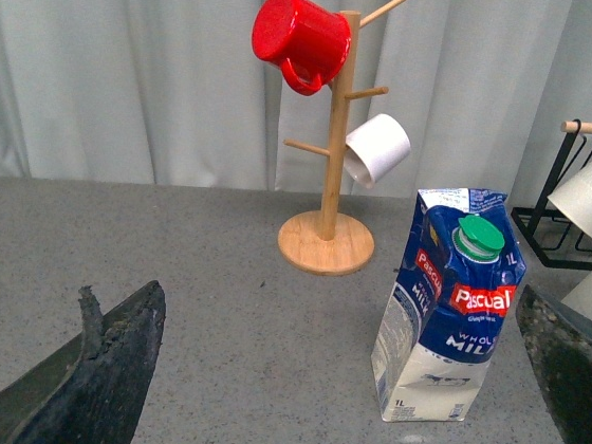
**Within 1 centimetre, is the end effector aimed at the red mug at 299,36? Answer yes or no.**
No.

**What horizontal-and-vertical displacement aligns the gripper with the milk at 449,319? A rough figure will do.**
Translate 9 centimetres to the right and 13 centimetres down.

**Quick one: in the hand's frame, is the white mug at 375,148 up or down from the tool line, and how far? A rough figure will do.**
The up/down move of the end effector in its own frame that lines it up with the white mug at 375,148 is 11 centimetres down.

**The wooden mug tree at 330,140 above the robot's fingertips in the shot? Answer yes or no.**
Yes.

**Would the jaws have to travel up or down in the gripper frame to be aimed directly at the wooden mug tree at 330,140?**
To aim directly at the wooden mug tree at 330,140, the end effector must shift, in its own frame, down.

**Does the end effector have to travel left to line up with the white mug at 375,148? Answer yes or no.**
No.

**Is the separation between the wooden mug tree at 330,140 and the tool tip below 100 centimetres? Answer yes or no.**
Yes.

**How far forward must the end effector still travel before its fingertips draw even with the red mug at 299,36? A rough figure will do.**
Still 32 centimetres.

